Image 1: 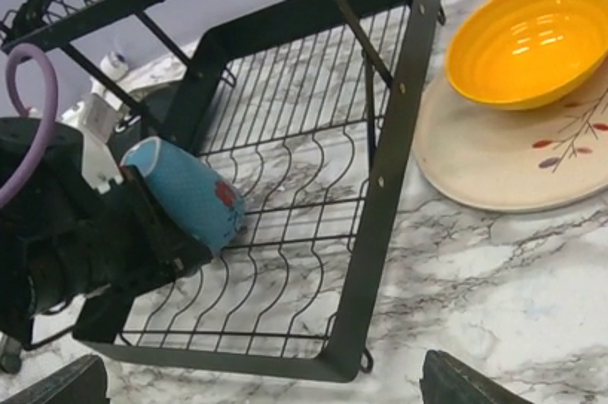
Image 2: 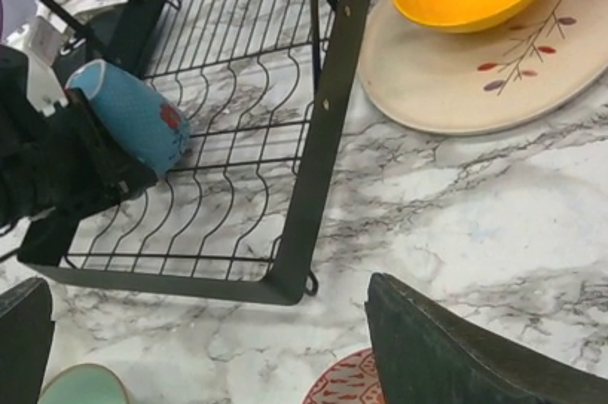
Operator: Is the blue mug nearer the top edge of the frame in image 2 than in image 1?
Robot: yes
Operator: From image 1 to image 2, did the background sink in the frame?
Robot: no
